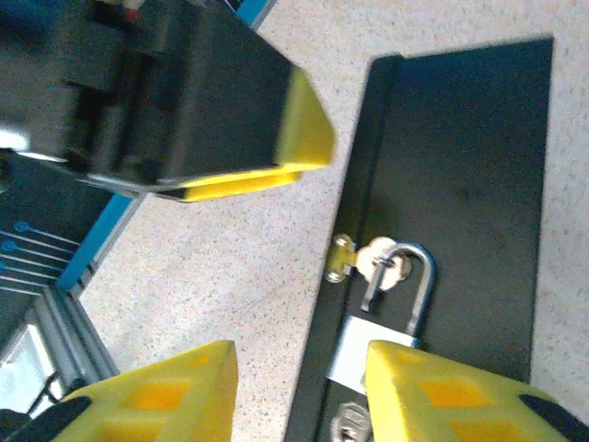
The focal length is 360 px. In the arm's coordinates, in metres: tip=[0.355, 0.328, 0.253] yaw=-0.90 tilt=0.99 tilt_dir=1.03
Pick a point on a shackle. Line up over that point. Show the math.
Shackle: pixel (425, 286)
Spot straight below the gripper: (443, 381)
Offset right in the picture ≈ 0.024 m, after correcting for the viewing angle (in raw pixels, the point is left of the landing spot)
Offset up in the picture ≈ 0.031 m
Picture right, in the arm's axes = (cos(yaw), sin(yaw)) = (cos(-0.90), sin(-0.90)) = (0.622, -0.783)
Picture up, in the arm's axes = (-sin(yaw), cos(yaw)) = (0.783, 0.622)
Move = offset right × picture right + offset up × picture up = 0.024 × (0.622, -0.783) + 0.031 × (0.783, 0.622) = (0.039, 0.000) m
Goal = tip + move = (0.355, 0.328) + (0.039, 0.000) = (0.394, 0.328) m
Length of the move = √(0.039² + 0.000²) = 0.039 m
Lined up before moving (within 0.02 m)? 0.039 ≥ 0.02, so no
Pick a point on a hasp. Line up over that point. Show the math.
Hasp: pixel (342, 260)
Spot straight below the gripper: (443, 381)
Offset right in the picture ≈ -0.009 m
Offset up in the picture ≈ 0.048 m
Picture right, in the arm's axes = (cos(yaw), sin(yaw)) = (cos(-0.90), sin(-0.90)) = (0.622, -0.783)
Picture up, in the arm's axes = (-sin(yaw), cos(yaw)) = (0.783, 0.622)
Move = offset right × picture right + offset up × picture up = -0.009 × (0.622, -0.783) + 0.048 × (0.783, 0.622) = (0.032, 0.037) m
Goal = tip + move = (0.355, 0.328) + (0.032, 0.037) = (0.387, 0.365) m
Length of the move = √(0.032² + 0.037²) = 0.049 m
Lined up before moving (within 0.02 m)? 0.049 ≥ 0.02, so no
